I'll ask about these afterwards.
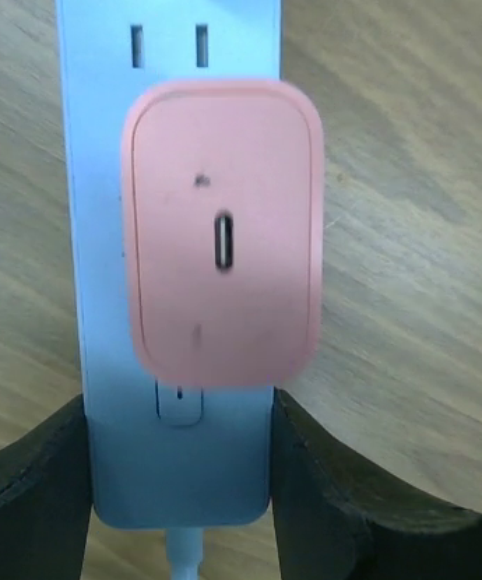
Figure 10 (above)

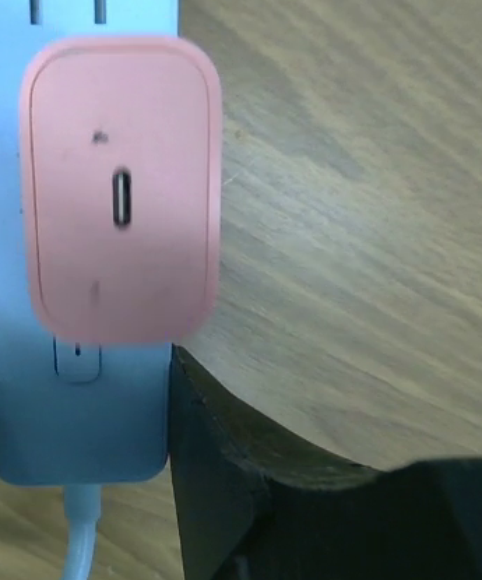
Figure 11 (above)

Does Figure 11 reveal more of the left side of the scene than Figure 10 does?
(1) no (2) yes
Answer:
1
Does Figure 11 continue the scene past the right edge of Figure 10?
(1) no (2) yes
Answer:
2
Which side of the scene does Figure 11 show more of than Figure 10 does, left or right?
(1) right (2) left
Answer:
1
